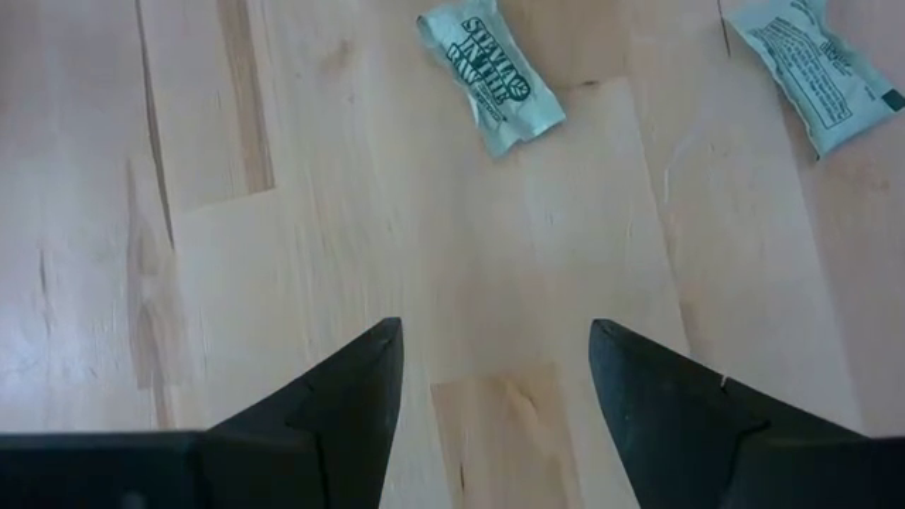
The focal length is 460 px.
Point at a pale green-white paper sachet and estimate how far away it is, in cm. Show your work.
Position in the image: (467, 37)
Edges: (462, 86), (519, 51)
Size in the image = sqrt((519 - 462)^2 + (86 - 51)^2) = 67 px
Real size ≈ 2.2 cm
Distance from the camera = focal length * real size / size in the image = 460 * 2.2 / 67 = 15.1 cm
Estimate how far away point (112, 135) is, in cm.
17.7
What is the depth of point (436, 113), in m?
0.163
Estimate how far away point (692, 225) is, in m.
0.151
